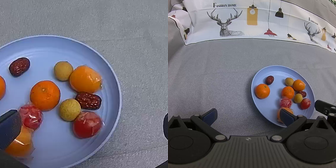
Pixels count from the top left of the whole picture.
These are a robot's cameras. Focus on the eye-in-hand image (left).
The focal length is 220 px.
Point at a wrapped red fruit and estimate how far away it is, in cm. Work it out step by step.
Position in the image: (87, 124)
Edge pixels: (77, 117), (97, 133)
Apparent size = √((97 - 77)² + (133 - 117)²) = 26 px
True size ≈ 3.0 cm
Depth = focal length × true size / apparent size = 220 × 3.0 / 26 = 25.4 cm
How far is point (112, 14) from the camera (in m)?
0.409
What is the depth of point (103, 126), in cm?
25.0
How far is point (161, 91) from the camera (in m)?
0.306
